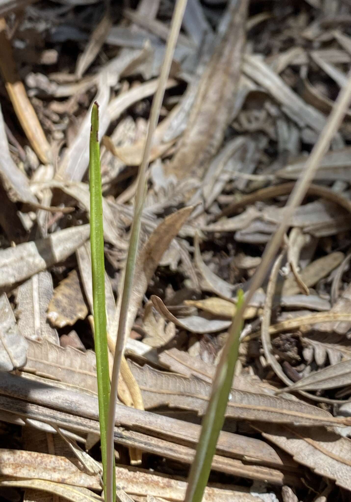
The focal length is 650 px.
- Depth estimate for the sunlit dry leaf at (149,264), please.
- Approx. 22.8 centimetres
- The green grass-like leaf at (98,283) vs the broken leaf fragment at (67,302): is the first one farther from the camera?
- No
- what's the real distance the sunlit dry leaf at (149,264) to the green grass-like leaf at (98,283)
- Approx. 6.3 centimetres
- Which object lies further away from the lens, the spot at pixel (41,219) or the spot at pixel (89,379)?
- The spot at pixel (41,219)
